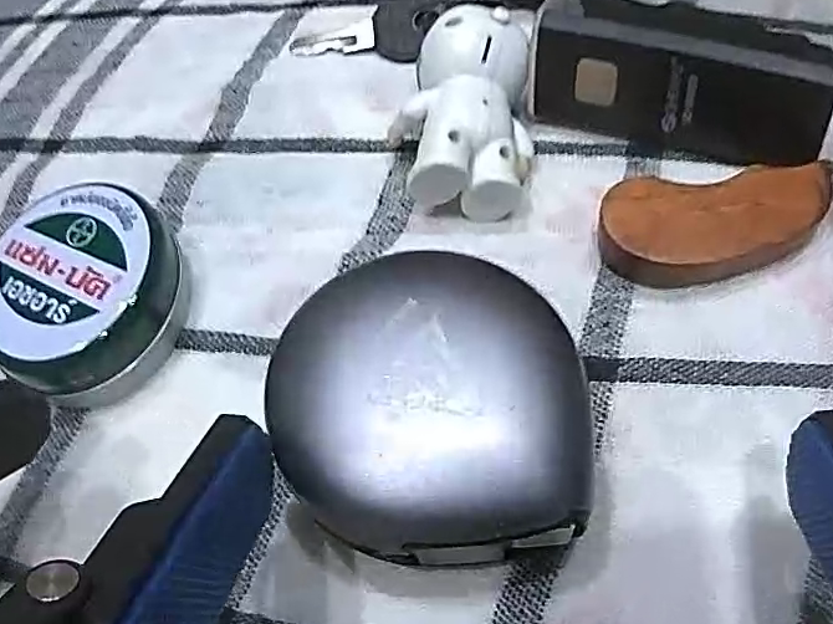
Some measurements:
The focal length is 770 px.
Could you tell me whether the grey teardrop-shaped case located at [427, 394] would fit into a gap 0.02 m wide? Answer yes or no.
no
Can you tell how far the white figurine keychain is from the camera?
0.158 m
